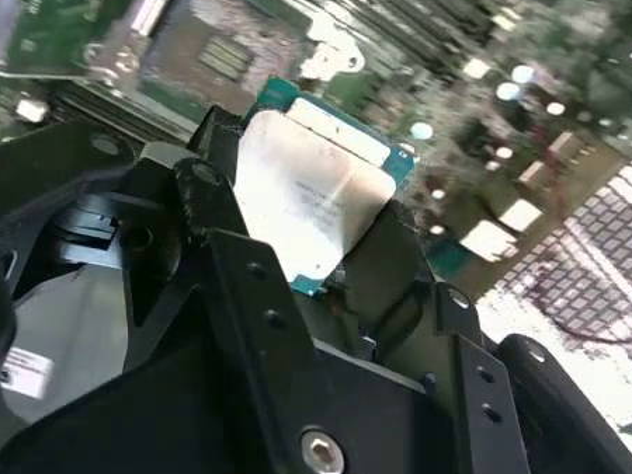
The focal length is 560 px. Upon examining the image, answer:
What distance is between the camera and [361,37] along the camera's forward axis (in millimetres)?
236

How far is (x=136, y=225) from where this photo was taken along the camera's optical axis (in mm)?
106

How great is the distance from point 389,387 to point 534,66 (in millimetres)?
210

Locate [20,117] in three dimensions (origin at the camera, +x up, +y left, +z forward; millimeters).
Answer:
(50, 124, 220)

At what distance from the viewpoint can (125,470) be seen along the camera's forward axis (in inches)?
2.37

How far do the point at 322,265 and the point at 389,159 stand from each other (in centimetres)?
3.6

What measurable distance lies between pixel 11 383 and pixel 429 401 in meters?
0.137

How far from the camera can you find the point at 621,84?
255 mm

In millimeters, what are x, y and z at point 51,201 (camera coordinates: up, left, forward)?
(6, 43, 86)

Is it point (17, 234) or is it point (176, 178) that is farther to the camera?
point (176, 178)

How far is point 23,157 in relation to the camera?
0.290 ft

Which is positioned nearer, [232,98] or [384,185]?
[384,185]

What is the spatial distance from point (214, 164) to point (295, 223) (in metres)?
0.035

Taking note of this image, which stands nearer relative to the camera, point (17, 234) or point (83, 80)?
point (17, 234)

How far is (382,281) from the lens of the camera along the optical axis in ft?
0.465

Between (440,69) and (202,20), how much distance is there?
106 millimetres

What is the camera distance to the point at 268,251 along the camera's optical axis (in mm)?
96

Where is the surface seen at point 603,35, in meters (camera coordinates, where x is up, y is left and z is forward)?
(0.090, -0.127, 0.253)

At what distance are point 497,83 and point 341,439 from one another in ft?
0.739

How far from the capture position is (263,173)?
14.3cm

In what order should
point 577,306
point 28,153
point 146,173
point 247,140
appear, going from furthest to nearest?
point 577,306 > point 247,140 > point 146,173 > point 28,153

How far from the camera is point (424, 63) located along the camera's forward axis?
24.7 centimetres

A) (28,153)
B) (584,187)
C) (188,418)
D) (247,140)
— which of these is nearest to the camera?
(188,418)
